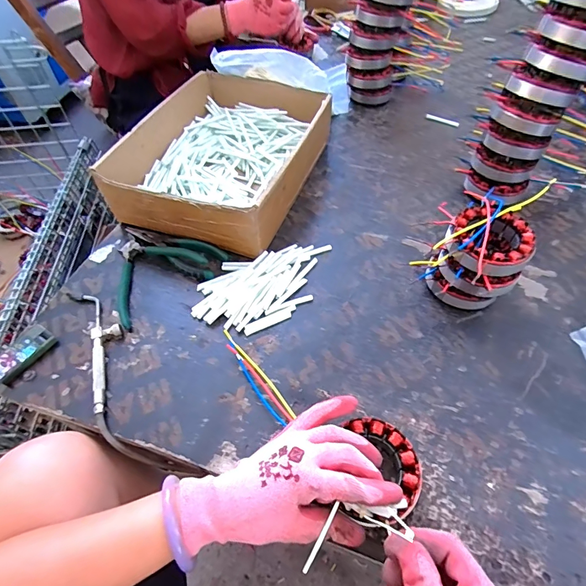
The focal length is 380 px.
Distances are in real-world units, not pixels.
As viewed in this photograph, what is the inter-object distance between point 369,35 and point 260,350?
60.0cm

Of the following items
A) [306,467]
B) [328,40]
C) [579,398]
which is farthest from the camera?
[328,40]

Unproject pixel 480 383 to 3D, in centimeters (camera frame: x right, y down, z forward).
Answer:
(20.0, 9.7, 40.2)

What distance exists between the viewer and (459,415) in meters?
0.382

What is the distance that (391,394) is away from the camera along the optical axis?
1.302 feet

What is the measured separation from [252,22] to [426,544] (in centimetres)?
90.9

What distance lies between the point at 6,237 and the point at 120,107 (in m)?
0.574

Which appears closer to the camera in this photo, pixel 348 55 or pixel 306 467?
pixel 306 467

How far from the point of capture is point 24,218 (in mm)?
1199

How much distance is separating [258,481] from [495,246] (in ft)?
1.187

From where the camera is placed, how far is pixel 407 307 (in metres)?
0.460

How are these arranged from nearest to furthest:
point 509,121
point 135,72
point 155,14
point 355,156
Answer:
point 509,121 → point 355,156 → point 155,14 → point 135,72

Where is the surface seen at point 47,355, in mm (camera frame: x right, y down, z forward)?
(-283, 72, 434)

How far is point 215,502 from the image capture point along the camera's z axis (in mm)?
289

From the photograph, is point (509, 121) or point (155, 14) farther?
point (155, 14)

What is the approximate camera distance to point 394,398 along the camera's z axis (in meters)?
0.394

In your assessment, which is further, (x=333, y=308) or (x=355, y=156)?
(x=355, y=156)

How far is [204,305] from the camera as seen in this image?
45.9 centimetres

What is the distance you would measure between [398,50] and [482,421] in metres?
0.726

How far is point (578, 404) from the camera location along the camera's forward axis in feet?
1.270

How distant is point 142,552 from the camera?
0.914 feet

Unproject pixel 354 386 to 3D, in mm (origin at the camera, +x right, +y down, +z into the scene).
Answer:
(66, 101, 404)

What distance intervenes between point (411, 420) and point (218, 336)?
0.753ft
